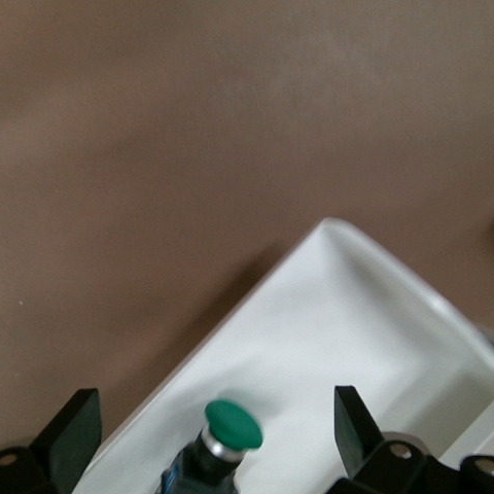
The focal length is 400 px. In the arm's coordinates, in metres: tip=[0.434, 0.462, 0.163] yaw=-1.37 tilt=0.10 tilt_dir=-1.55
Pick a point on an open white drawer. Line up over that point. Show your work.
Open white drawer: pixel (363, 309)
Where the gripper would land: (211, 330)
Gap right in the image ≈ 0.098 m
Gap up in the image ≈ 0.008 m
Image right, in the arm's axes = (cos(yaw), sin(yaw)) = (cos(-1.37), sin(-1.37)) = (0.199, -0.980)
Image up, in the arm's axes = (-sin(yaw), cos(yaw)) = (0.980, 0.199)
Move = gap right × image right + gap up × image up = 0.098 × (0.199, -0.980) + 0.008 × (0.980, 0.199) = (0.027, -0.094) m
New position = tip + move = (0.434, 0.462) + (0.027, -0.094) = (0.461, 0.368) m
Length of the move = √(0.027² + (-0.094)²) = 0.098 m
Already lined up (within 0.02 m)? 0.098 ≥ 0.02, so no
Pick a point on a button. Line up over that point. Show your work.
Button: pixel (227, 438)
Where the gripper would land: (211, 330)
Gap right in the image ≈ 0.007 m
Gap up in the image ≈ -0.052 m
Image right, in the arm's axes = (cos(yaw), sin(yaw)) = (cos(-1.37), sin(-1.37)) = (0.199, -0.980)
Image up, in the arm's axes = (-sin(yaw), cos(yaw)) = (0.980, 0.199)
Move = gap right × image right + gap up × image up = 0.007 × (0.199, -0.980) + (-0.052) × (0.980, 0.199) = (-0.050, -0.017) m
New position = tip + move = (0.434, 0.462) + (-0.050, -0.017) = (0.384, 0.445) m
Length of the move = √((-0.050)² + (-0.017)²) = 0.053 m
Already lined up (within 0.02 m)? 0.053 ≥ 0.02, so no
